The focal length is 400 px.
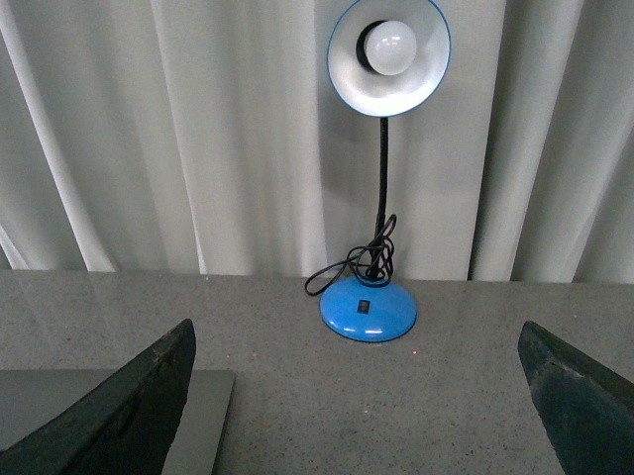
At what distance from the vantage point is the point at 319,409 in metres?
0.43

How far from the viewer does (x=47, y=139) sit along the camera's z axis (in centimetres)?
53.4

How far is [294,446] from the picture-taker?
0.39 m

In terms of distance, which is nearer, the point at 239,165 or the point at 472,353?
the point at 472,353

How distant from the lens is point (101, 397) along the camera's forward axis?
70mm

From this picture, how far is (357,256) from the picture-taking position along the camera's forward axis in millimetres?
598

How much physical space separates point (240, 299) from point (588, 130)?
52.9cm

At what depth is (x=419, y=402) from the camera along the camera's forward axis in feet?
1.43

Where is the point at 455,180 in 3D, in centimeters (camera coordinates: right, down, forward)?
(19.0, -8.5, 54.2)

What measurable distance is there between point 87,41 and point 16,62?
8.9 centimetres

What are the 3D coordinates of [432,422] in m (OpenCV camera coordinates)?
(0.121, 0.190, 0.414)

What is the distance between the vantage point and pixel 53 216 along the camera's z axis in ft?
2.09

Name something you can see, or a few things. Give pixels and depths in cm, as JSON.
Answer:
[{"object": "laptop", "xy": [203, 421], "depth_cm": 40.3}, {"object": "blue desk lamp", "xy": [369, 306], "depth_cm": 53.1}]

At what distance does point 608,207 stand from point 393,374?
1.332 feet

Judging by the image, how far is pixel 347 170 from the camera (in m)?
0.57

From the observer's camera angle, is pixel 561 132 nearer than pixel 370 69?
No

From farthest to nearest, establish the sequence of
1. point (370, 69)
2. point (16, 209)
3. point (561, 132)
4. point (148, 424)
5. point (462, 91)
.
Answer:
point (16, 209)
point (561, 132)
point (462, 91)
point (370, 69)
point (148, 424)

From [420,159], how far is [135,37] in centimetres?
40.3
